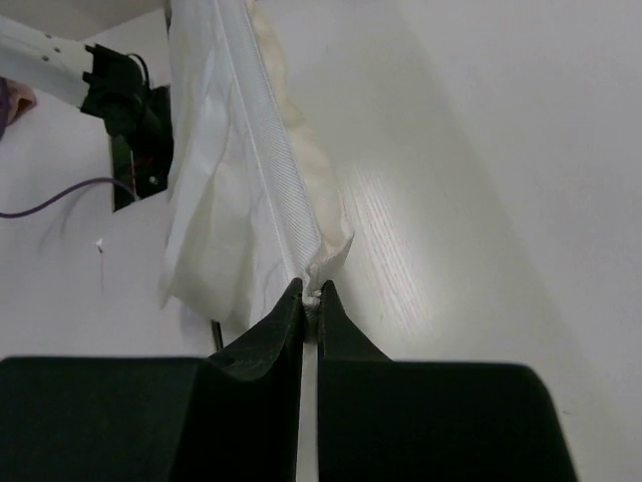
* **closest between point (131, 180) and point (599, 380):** point (599, 380)
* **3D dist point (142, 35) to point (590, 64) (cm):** 72.9
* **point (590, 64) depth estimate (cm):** 51.2
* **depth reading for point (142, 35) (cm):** 71.4
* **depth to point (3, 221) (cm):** 62.9
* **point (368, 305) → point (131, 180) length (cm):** 41.1
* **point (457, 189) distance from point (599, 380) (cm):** 25.1
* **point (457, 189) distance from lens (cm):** 48.8
